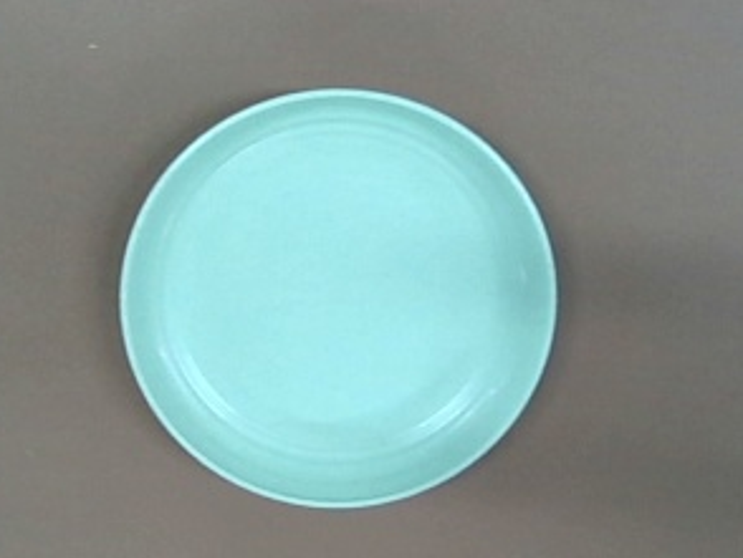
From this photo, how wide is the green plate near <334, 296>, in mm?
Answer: About 200 millimeters.
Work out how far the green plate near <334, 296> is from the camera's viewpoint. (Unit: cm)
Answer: About 46.5 centimeters.
